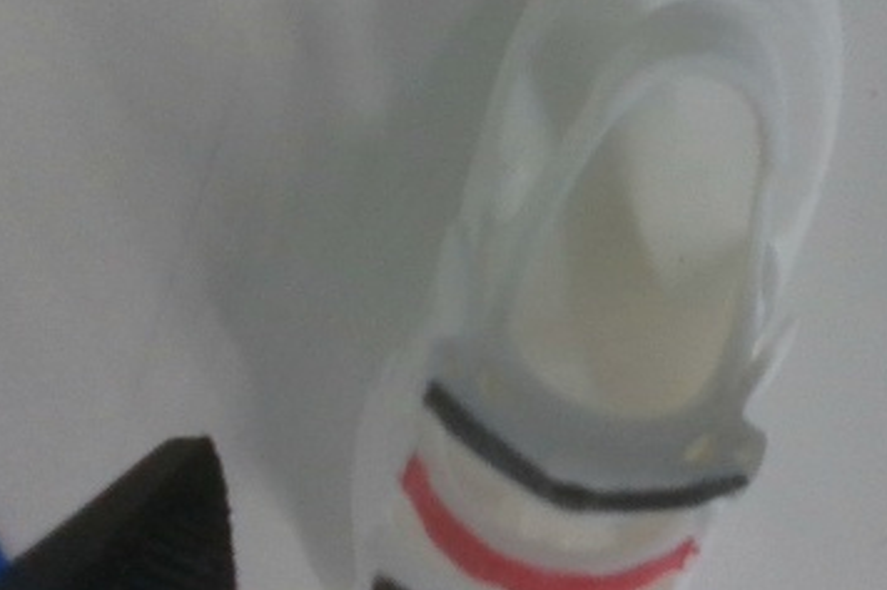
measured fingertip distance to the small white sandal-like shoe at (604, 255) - 6.7 centimeters
